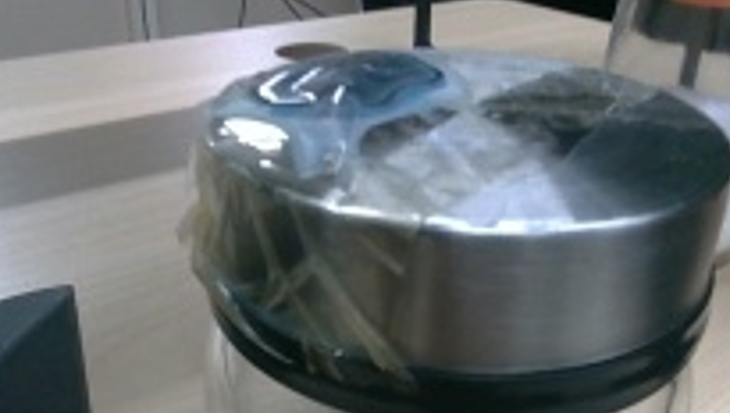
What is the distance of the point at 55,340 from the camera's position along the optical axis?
88 millimetres

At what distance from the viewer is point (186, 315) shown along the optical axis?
1.134 ft

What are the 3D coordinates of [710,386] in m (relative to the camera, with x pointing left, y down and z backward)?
(-0.139, 0.072, -0.301)

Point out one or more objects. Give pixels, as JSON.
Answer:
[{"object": "jar", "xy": [468, 251]}]

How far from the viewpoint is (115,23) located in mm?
1648

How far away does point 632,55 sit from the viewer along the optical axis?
13.96 inches

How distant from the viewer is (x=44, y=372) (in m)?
0.085

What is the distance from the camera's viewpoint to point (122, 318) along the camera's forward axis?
0.345 metres

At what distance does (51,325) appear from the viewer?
0.286 ft

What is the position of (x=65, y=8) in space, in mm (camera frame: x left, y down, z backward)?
(599, -395, -1587)

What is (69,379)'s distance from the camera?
0.091m

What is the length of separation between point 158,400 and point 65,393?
215 millimetres
